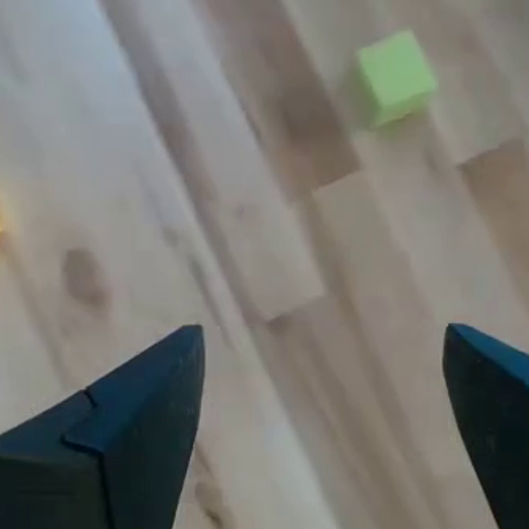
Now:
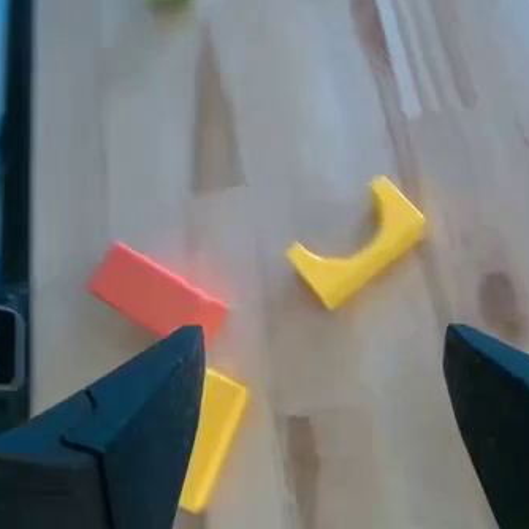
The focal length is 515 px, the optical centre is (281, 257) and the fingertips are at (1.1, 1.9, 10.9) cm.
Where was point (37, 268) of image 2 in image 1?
out of view
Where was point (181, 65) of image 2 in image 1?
out of view
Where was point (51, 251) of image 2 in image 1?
out of view
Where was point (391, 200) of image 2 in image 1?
out of view
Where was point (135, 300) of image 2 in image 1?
out of view
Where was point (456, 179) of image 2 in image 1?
[22, 164]
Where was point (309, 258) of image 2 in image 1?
out of view
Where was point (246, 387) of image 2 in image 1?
out of view
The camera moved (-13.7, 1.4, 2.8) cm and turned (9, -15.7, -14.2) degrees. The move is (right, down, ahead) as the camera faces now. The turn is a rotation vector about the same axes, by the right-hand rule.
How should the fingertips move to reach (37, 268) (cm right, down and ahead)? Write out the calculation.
Match in image 1: out of view, so can't triangulate
Estimated depth: about 29.8 cm
Right of the camera = (x - centre x) * depth / focal length = (37 - 281) * 29.8 / 515 = -14.1 cm
Down from the camera = (y - centre y) * depth / focal length = (268 - 257) * 29.8 / 515 = 0.6 cm
Offset = (right, down, depth) - fingertips = (-14.1, 0.6, 29.8) - (1.1, 1.9, 10.9) = (-15.2, -1.3, 18.9) cm
Between the fingers? no
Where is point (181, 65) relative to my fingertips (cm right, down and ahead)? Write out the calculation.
Match in image 1: out of view, so can't triangulate
Estimated depth: about 31.8 cm
Right of the camera = (x - centre x) * depth / focal length = (181 - 281) * 31.8 / 515 = -6.2 cm
Down from the camera = (y - centre y) * depth / focal length = (65 - 257) * 31.8 / 515 = -11.9 cm
Offset = (right, down, depth) - fingertips = (-6.2, -11.9, 31.8) - (1.1, 1.9, 10.9) = (-7.3, -13.8, 20.9) cm
Between the fingers? no
